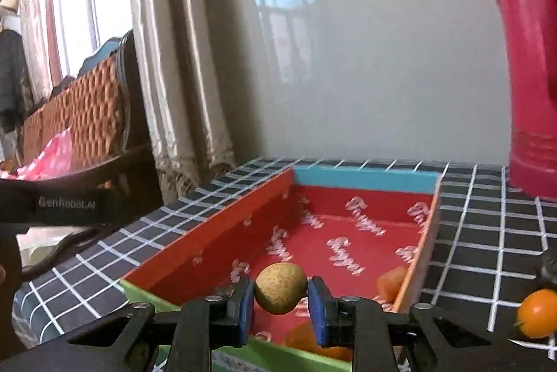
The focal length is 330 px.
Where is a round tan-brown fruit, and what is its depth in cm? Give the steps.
Location: (280, 287)
Edge pixels: (260, 307), (300, 267)
Size in the image = √((300 − 260)² + (307 − 267)²) = 57 px
Actual size ≈ 2.3 cm
Distance from the camera = focal length × actual size ÷ size in the image = 330 × 2.3 ÷ 57 = 13.3 cm
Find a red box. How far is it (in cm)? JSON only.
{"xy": [211, 232], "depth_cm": 26.8}
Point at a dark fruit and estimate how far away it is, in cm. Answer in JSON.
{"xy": [555, 271], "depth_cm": 17.4}
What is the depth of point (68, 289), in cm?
30.0
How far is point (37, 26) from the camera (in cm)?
126.9
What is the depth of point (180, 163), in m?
0.66
